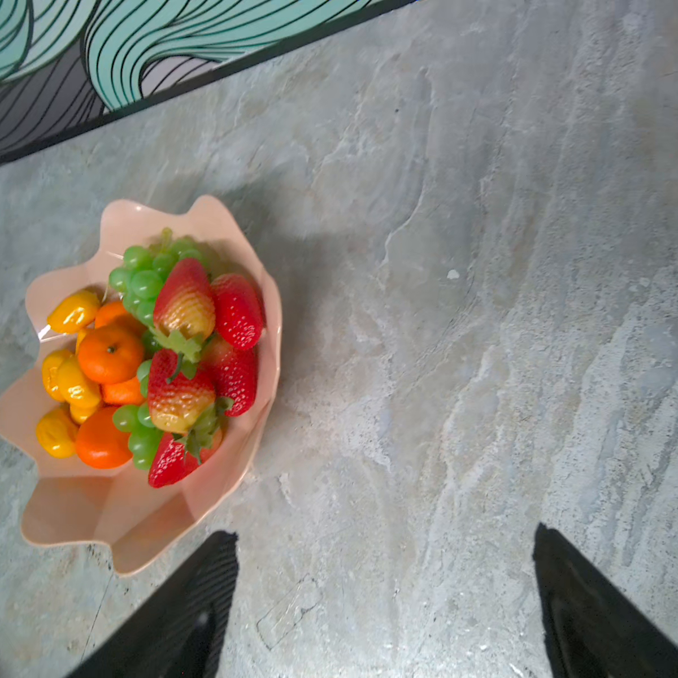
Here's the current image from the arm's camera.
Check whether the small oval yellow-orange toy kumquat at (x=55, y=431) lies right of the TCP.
no
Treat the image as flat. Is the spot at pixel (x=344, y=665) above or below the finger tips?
below
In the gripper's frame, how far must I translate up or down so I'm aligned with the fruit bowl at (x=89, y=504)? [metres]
0.147 m down
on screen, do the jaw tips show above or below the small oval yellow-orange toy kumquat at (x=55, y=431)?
below
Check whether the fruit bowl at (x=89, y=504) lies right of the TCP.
no
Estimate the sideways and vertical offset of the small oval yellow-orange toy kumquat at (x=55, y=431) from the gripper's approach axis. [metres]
0.251 m left and 0.107 m down
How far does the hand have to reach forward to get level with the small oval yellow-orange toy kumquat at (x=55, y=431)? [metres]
0.169 m
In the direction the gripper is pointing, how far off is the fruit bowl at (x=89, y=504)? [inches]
5.5 in
